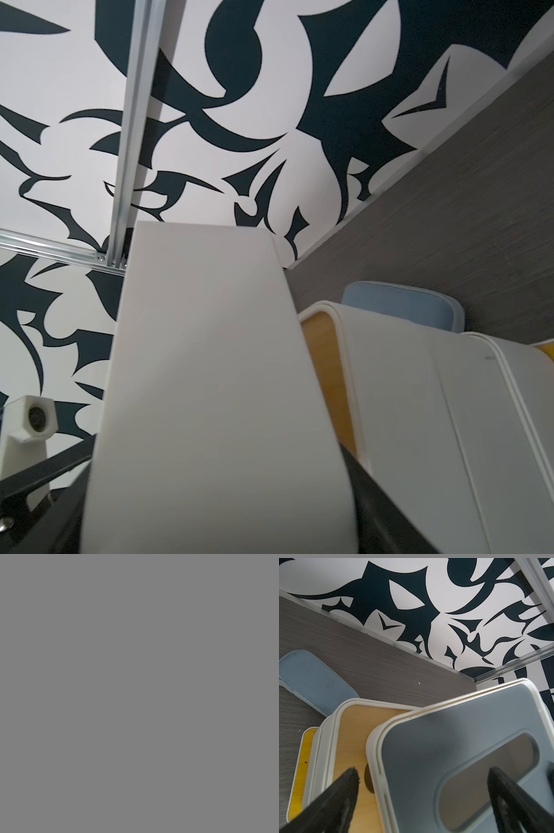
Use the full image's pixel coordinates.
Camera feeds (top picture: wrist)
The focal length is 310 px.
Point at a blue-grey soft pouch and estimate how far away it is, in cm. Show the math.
Pixel: (399, 302)
Opposite edges: (345, 287), (464, 317)
Span in pixels = sqrt((464 - 345)**2 + (317 - 287)**2) = 123 px
Actual span ~ 16.2 cm
Distance = focal length * actual span / span in pixels = 310 * 16.2 / 123 = 40.8 cm
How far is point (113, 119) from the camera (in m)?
0.450
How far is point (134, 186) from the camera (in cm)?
56.0
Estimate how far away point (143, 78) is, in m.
0.369
